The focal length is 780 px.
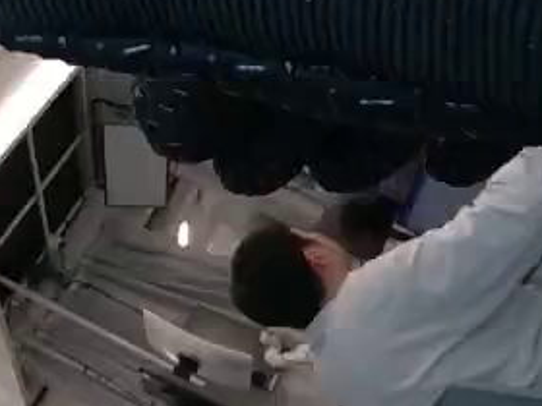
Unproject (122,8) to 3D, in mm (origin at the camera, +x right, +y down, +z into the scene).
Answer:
(-15, -19, 79)

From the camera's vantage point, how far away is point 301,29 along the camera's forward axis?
73mm

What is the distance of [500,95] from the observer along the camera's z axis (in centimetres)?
6.9

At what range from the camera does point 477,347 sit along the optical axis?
3.543 ft

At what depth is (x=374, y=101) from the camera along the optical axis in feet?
0.247

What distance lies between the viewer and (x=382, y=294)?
42.68 inches

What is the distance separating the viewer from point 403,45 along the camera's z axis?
0.232 ft

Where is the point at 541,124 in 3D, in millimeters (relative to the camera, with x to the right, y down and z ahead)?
(24, -7, 70)

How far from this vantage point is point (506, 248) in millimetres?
1017

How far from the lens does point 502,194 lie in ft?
3.326

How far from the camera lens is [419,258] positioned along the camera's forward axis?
1.063 meters

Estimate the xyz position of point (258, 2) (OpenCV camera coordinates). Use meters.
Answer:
(-0.001, -0.018, 0.073)

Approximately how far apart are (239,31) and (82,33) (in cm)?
1.8
